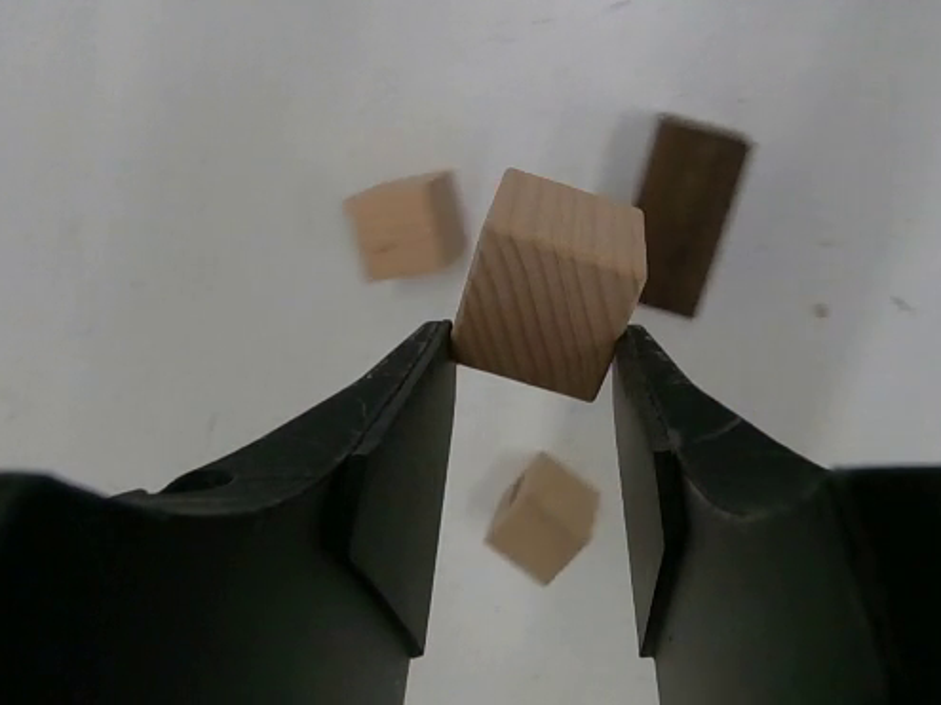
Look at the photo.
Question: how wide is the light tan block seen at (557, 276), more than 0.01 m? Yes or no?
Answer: Yes.

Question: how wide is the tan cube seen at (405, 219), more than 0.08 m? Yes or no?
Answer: No.

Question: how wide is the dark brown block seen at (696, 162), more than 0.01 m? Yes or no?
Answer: Yes.

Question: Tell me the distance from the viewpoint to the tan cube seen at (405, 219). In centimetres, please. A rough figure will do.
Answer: 24

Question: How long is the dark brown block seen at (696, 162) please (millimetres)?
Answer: 59

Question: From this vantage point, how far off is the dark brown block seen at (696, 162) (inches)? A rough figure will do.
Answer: 9

